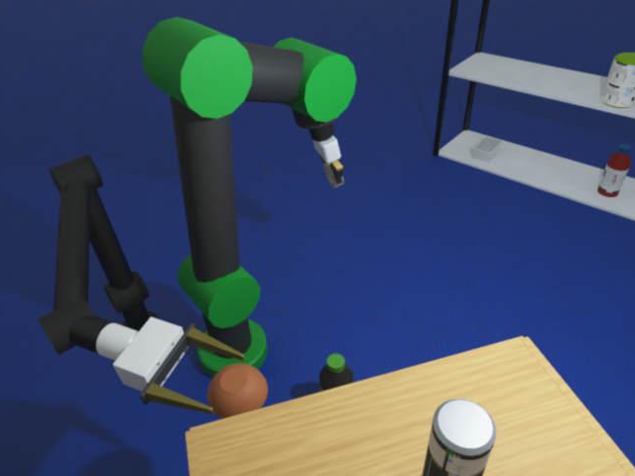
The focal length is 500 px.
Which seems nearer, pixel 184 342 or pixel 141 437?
pixel 184 342

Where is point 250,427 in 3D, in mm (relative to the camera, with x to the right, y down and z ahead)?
(-79, 223, 588)

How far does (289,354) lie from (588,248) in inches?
30.81

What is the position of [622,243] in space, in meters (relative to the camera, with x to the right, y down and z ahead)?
(0.747, 0.013, 1.264)

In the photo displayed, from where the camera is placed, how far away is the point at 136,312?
3.349 ft

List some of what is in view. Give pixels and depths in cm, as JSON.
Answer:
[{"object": "bowl", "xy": [236, 391], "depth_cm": 63.1}]

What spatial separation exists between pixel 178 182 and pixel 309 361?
2.651 feet

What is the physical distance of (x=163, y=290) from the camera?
47.17 inches

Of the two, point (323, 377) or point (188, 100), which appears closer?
point (188, 100)

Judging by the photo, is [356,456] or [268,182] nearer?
[356,456]

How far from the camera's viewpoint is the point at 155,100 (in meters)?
2.065

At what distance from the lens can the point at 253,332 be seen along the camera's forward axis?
104.1 centimetres

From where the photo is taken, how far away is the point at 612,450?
0.555 metres

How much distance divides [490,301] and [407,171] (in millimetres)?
564

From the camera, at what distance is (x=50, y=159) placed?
1.722 metres

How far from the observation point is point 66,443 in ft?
2.951

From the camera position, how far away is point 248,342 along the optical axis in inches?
39.46

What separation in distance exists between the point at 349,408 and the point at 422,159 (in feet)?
3.751
